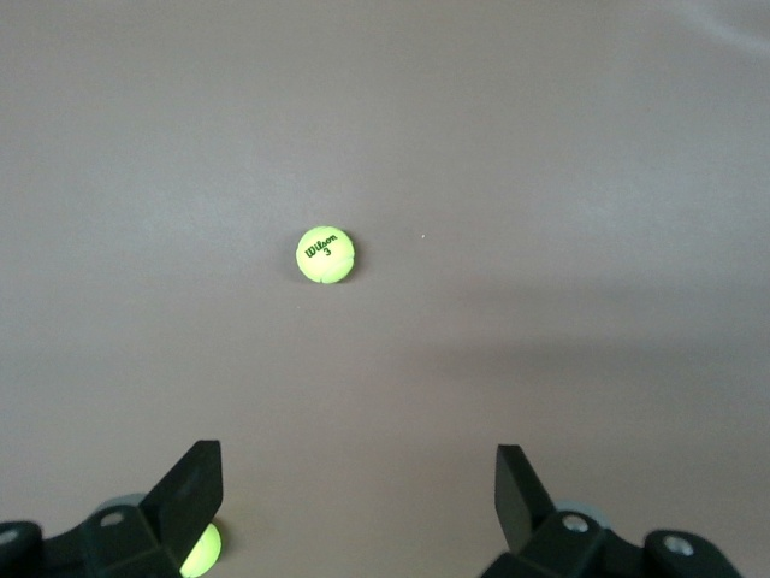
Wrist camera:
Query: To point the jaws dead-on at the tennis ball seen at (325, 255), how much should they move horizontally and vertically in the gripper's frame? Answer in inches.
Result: 2.5 in to the left, 2.9 in up
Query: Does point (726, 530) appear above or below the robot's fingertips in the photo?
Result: below
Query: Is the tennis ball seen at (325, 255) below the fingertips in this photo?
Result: no
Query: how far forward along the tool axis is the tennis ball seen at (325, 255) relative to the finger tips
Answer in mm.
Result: 376 mm
